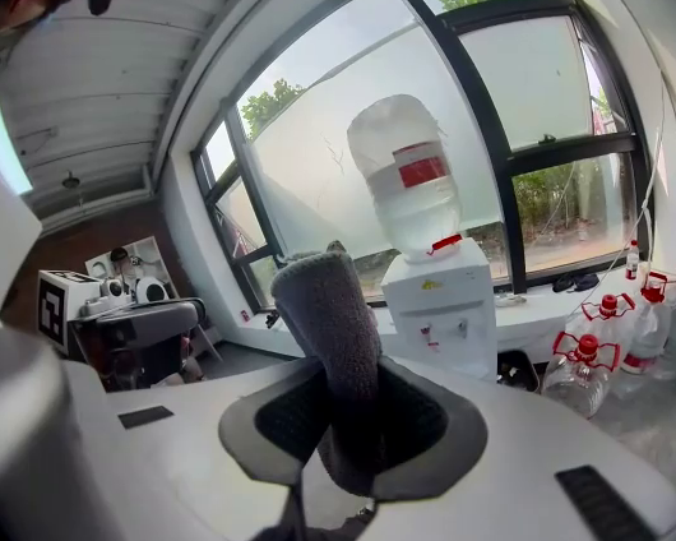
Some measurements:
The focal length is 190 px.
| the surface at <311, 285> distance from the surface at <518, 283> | 1.19 m |
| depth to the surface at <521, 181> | 0.67 m |
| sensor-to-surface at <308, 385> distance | 0.08 m |
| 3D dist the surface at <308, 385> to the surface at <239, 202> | 2.28 m |
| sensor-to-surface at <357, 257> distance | 1.39 m |
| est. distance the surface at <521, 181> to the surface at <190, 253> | 3.31 m |
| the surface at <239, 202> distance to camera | 1.93 m |
